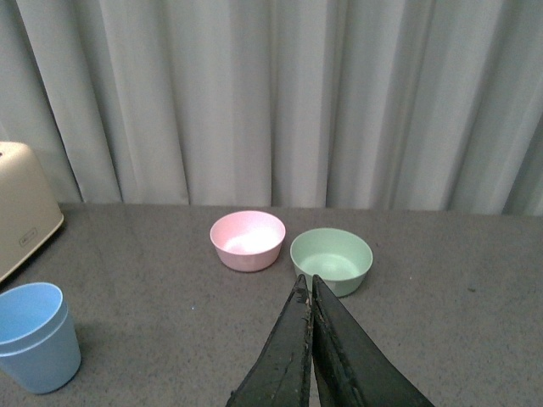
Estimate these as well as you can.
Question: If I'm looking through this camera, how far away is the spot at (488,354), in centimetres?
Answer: 39.9 cm

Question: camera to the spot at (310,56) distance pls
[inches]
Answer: 21.7 in

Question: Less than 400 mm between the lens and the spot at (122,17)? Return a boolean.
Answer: false

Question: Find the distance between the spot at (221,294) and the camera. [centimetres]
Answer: 48.6 cm

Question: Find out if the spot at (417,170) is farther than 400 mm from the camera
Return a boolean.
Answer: true

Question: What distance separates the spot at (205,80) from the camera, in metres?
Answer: 0.578 m

